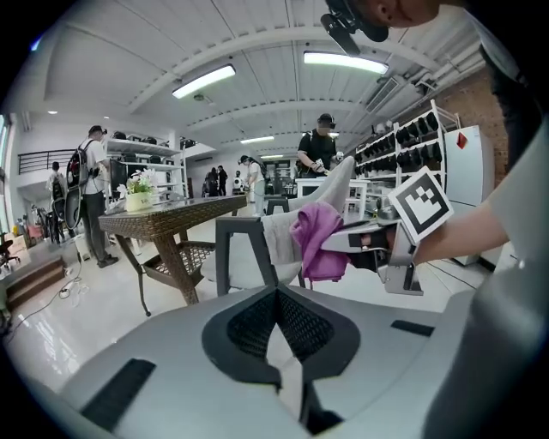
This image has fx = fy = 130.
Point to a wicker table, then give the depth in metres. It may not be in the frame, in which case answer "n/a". (163, 218), 0.265m
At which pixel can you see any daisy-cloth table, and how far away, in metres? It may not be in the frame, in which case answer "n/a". n/a
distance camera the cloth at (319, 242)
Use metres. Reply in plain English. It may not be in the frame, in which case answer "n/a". From the lens, the cloth at (319, 242) is about 0.203m away.
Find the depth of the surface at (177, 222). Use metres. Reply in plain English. The distance between the lens and the surface at (177, 222) is 0.310m.
